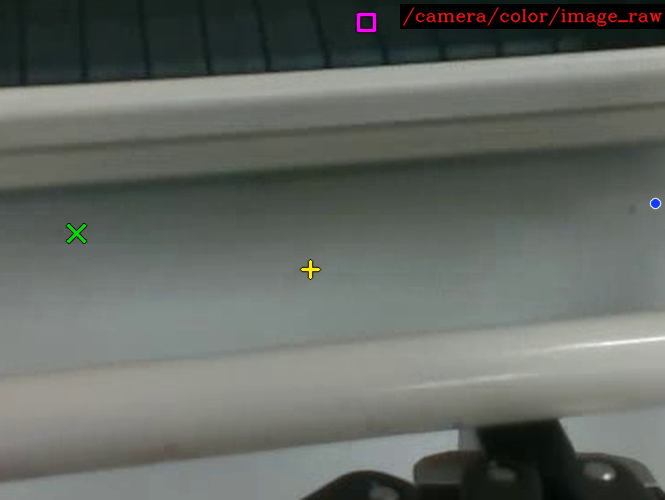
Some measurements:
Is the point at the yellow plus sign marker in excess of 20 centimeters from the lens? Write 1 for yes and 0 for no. 1
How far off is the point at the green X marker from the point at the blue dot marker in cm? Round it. 24 centimeters.
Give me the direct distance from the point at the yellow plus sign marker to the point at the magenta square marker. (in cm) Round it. 14 centimeters.
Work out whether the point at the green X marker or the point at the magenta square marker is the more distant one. The point at the magenta square marker.
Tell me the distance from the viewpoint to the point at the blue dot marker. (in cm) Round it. 46 centimeters.
